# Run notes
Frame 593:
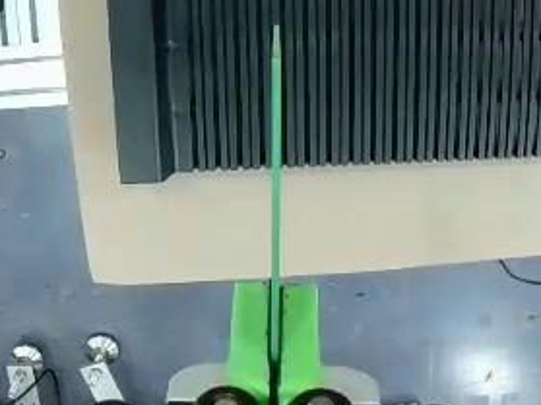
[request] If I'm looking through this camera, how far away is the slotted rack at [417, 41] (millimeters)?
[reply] 468 mm
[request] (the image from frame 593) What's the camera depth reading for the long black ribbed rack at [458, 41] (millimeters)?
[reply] 470 mm
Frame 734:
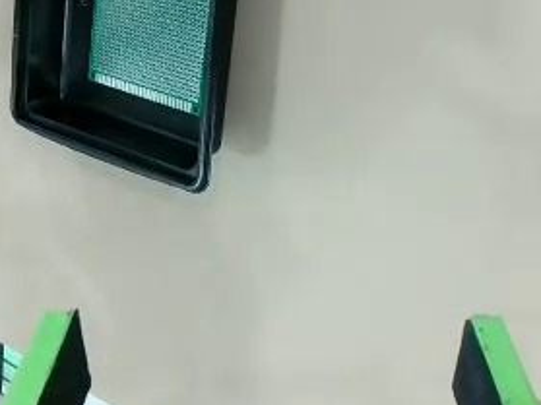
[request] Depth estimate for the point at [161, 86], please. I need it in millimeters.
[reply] 349 mm
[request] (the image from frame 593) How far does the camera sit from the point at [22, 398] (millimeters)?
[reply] 1481 mm
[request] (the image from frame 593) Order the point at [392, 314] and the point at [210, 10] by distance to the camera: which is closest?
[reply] the point at [210, 10]
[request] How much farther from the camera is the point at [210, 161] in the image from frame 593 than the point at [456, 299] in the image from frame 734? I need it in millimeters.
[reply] 191 mm
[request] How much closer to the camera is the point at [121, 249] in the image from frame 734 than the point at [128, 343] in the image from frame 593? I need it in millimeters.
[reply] 1171 mm
